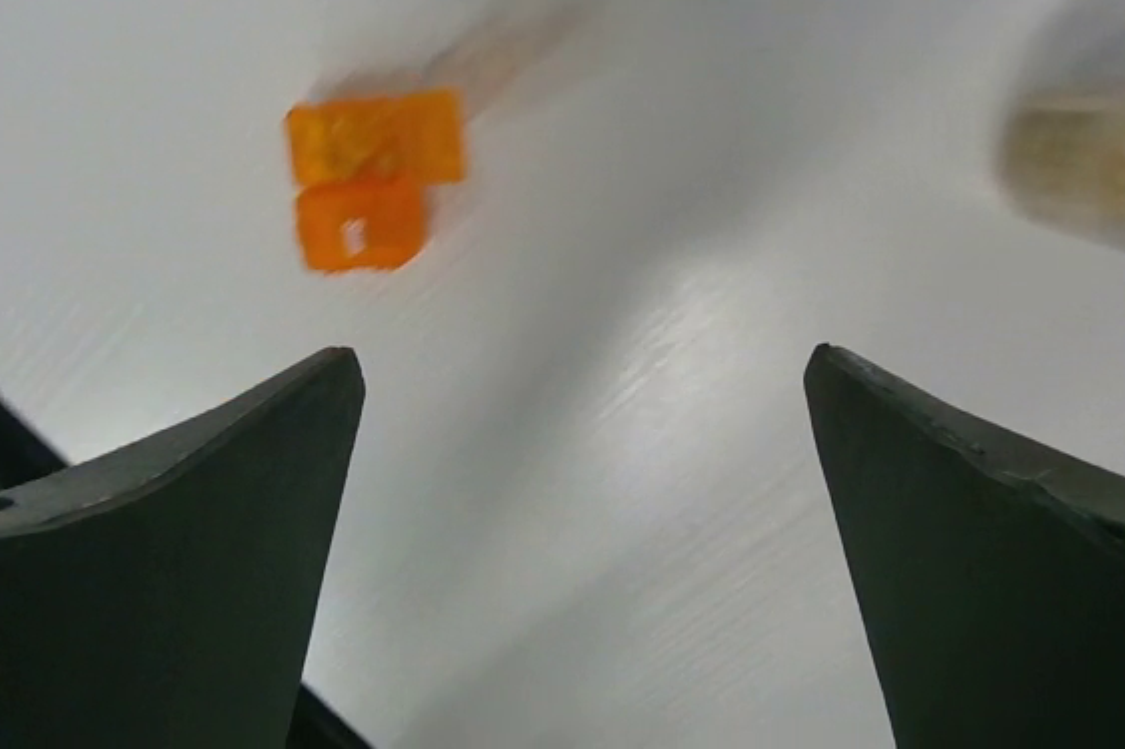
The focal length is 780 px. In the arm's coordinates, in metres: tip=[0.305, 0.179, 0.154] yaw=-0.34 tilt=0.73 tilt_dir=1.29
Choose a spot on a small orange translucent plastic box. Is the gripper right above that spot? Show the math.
Small orange translucent plastic box: at (368, 154)
Spot straight below the gripper: (606, 258)
Error right in the picture ≈ -0.081 m
Error up in the picture ≈ 0.038 m
Picture right, in the arm's axes = (cos(yaw), sin(yaw)) = (cos(-0.34), sin(-0.34)) = (0.943, -0.333)
Picture up, in the arm's axes = (-sin(yaw), cos(yaw)) = (0.333, 0.943)
Move = error right × picture right + error up × picture up = -0.081 × (0.943, -0.333) + 0.038 × (0.333, 0.943) = (-0.064, 0.063) m
Target = tip + move = (0.305, 0.179) + (-0.064, 0.063) = (0.241, 0.242) m
Distance to move = √((-0.064)² + 0.063²) = 0.090 m
Lined up (within 0.02 m)? 0.090 ≥ 0.02, so no
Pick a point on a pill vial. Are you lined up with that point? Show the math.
Pill vial: at (1106, 160)
Spot straight below the gripper: (606, 258)
Error right in the picture ≈ 0.140 m
Error up in the picture ≈ 0.037 m
Picture right, in the arm's axes = (cos(yaw), sin(yaw)) = (cos(-0.34), sin(-0.34)) = (0.943, -0.333)
Picture up, in the arm's axes = (-sin(yaw), cos(yaw)) = (0.333, 0.943)
Move = error right × picture right + error up × picture up = 0.140 × (0.943, -0.333) + 0.037 × (0.333, 0.943) = (0.144, -0.012) m
Target = tip + move = (0.305, 0.179) + (0.144, -0.012) = (0.449, 0.167) m
Distance to move = √(0.144² + (-0.012)²) = 0.144 m
Lined up (within 0.02 m)? 0.144 ≥ 0.02, so no
